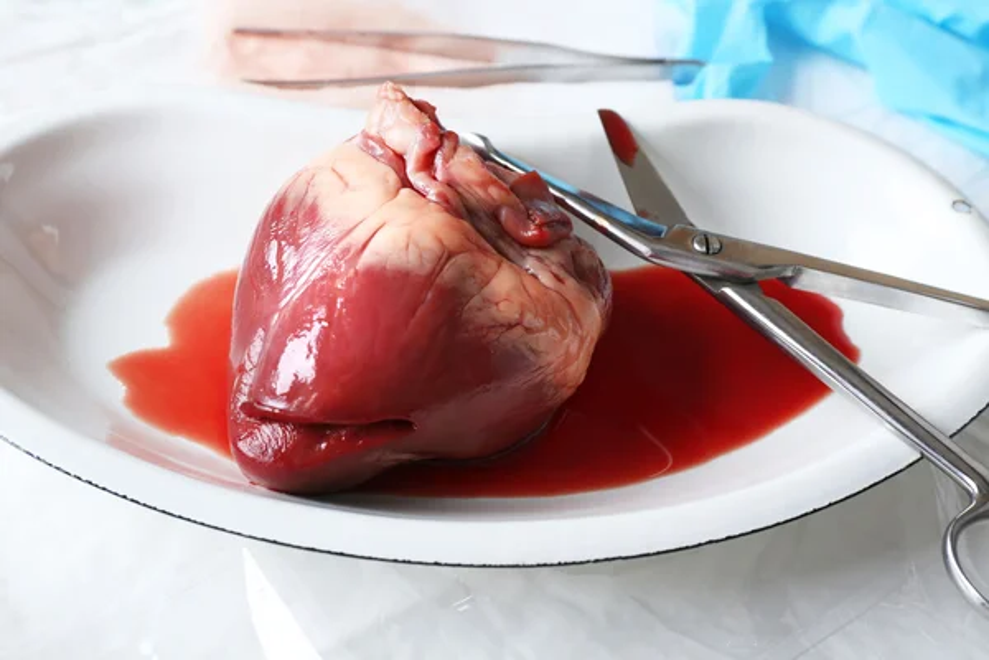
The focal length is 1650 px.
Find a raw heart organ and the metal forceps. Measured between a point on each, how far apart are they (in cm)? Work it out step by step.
Raw heart organ: at (404, 309), depth ≈ 38.4 cm
Metal forceps: at (483, 60), depth ≈ 56.0 cm
Difference in the image plane ≈ 8.8 cm
Depth difference = 56.0 - 38.4 = 17.6 cm
Distance = √(difference in the image plane² + depth difference²) = √(8.8² + 17.6²) = 19.7 cm
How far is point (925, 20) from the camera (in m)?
0.560
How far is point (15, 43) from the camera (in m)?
0.564
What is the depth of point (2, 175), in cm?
45.3
